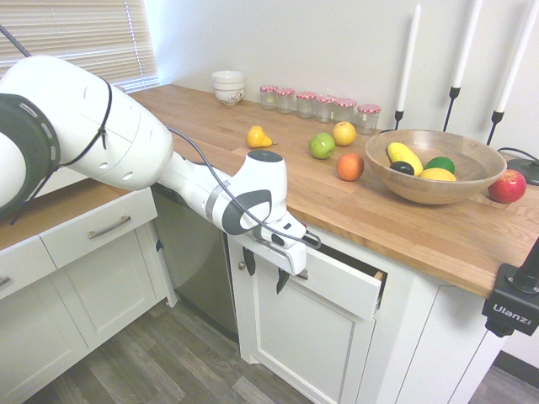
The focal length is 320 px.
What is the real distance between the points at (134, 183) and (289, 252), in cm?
35.3
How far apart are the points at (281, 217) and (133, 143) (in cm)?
35.7
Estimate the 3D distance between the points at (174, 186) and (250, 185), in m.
0.136
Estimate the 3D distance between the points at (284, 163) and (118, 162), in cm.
31.7
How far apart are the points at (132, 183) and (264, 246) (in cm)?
38.1
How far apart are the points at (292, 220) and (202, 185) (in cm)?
20.1
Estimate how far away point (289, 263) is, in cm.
67.8
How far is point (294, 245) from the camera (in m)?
0.659
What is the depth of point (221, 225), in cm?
56.4
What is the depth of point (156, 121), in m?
0.389
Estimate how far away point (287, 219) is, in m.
0.673
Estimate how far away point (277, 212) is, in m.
0.647
